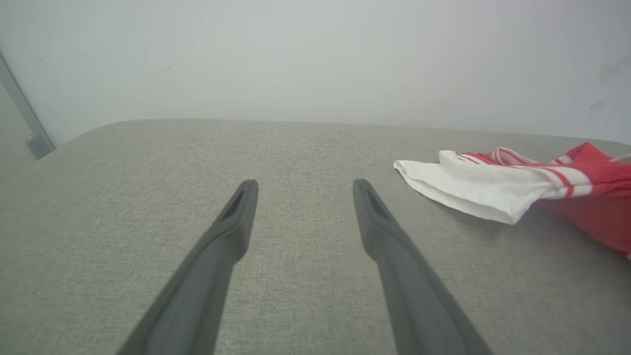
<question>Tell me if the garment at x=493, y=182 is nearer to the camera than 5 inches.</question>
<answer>nope</answer>
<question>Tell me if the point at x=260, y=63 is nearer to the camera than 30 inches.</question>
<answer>yep</answer>
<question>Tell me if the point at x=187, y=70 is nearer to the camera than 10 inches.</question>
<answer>nope</answer>
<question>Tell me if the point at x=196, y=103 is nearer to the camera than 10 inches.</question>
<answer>nope</answer>
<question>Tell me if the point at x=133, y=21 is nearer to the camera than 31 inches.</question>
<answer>yep</answer>
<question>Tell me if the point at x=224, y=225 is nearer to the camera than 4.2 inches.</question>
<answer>yep</answer>
